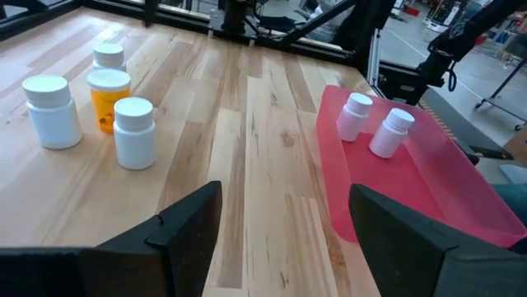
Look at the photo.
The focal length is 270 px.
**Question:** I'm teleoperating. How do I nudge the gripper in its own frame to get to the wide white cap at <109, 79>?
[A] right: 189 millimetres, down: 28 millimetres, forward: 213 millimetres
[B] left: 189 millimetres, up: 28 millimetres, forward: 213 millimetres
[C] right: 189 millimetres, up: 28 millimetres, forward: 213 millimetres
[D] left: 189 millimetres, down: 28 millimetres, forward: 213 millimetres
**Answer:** [B]

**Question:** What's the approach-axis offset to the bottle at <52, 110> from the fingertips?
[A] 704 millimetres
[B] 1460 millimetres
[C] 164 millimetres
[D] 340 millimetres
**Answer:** [C]

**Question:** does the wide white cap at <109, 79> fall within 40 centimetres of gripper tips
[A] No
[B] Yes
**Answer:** [B]

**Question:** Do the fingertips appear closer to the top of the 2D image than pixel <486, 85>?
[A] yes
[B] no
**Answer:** [B]

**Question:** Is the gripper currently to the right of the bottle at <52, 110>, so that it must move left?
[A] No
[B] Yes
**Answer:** [B]

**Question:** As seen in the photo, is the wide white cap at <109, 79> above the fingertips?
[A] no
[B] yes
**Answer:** [B]

